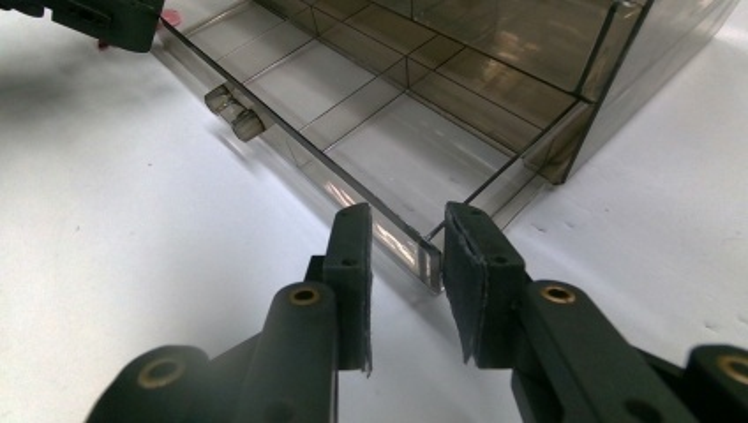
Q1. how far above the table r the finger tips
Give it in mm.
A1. I'd estimate 24 millimetres.

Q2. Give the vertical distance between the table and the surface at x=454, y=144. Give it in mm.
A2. Its height is 0 millimetres.

